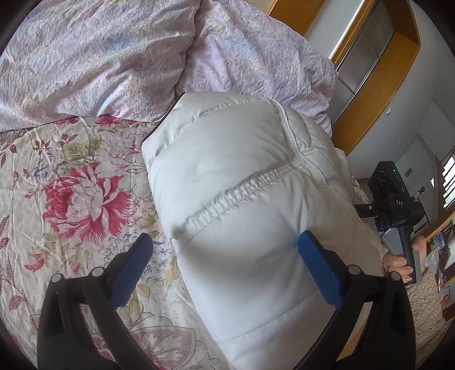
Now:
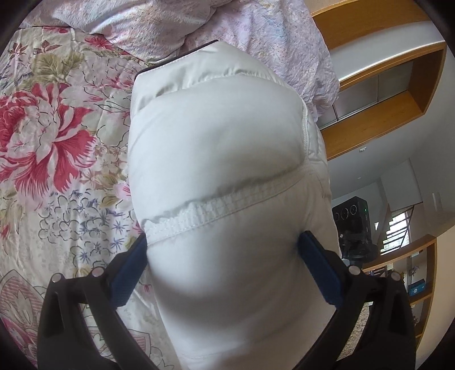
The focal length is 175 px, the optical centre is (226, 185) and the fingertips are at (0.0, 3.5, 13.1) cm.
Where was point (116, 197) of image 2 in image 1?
[157, 231]
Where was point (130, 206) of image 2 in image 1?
[165, 233]
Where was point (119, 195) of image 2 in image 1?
[159, 229]
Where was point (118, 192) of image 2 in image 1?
[158, 227]
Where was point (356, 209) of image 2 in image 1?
[385, 174]
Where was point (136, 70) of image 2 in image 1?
[146, 132]
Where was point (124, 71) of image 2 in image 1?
[136, 137]
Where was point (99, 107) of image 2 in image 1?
[127, 172]
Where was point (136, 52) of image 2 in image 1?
[140, 118]
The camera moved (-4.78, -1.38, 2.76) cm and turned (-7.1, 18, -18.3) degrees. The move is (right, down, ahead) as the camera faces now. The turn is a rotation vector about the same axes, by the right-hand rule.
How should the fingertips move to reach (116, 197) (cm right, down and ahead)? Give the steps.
Match in image 1: (157, 231)
Lens distortion: too large to triangulate
Depth: about 11.9 cm
Right of the camera: about -8.8 cm
Down from the camera: about 0.9 cm
From the fingertips = (right, down, depth) - fingertips = (-8.8, 0.9, 11.9) - (0.0, 3.5, 13.1) = (-8.8, -2.6, -1.2) cm
If I closed now, would that point be between the fingertips? no
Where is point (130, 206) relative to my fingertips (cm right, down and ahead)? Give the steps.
Match in image 1: (165, 233)
Lens distortion: too large to triangulate
Depth: about 12.5 cm
Right of the camera: about -7.8 cm
Down from the camera: about 1.6 cm
From the fingertips = (right, down, depth) - fingertips = (-7.8, 1.6, 12.5) - (0.0, 3.5, 13.1) = (-7.8, -1.9, -0.6) cm
If I closed now, would that point be between the fingertips? no
